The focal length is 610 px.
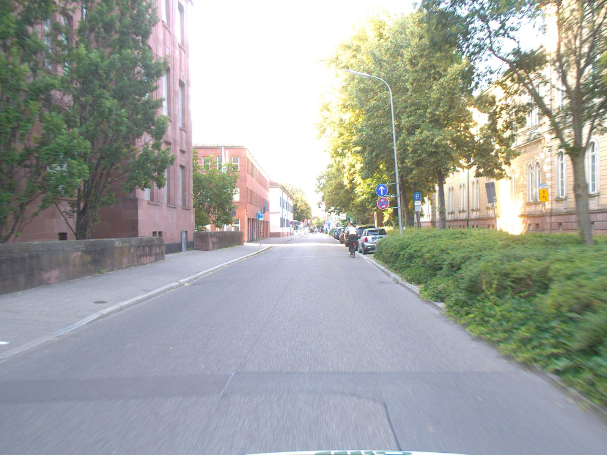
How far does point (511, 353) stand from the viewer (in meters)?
7.12

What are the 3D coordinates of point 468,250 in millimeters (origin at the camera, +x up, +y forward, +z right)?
(-534, 14749, 4018)

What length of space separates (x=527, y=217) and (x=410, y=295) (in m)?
43.1

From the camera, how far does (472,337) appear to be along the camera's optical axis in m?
8.58

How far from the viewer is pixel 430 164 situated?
3244cm

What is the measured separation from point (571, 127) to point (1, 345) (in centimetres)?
1116

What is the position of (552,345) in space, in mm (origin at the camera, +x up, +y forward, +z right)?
(-1203, 6461, 2664)

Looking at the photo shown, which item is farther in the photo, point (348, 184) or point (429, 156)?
point (348, 184)

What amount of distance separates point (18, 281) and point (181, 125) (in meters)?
23.3

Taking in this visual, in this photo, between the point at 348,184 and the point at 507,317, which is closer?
the point at 507,317

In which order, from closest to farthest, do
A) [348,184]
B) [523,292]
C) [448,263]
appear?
1. [523,292]
2. [448,263]
3. [348,184]

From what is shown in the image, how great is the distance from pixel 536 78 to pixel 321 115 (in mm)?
41605

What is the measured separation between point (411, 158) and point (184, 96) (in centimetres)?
1428

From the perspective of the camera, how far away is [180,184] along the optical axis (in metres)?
34.2

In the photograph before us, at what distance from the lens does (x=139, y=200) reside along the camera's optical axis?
2637 centimetres

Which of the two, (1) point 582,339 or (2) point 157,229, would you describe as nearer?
(1) point 582,339

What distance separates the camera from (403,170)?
37603 millimetres

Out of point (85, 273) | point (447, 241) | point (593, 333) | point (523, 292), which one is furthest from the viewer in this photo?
point (447, 241)

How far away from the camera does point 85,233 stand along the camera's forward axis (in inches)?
833

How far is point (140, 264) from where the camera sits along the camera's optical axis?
909 inches

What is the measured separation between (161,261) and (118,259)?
16.0 ft

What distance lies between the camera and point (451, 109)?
106 feet

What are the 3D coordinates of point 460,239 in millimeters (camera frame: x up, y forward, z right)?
(-356, 19205, 4983)
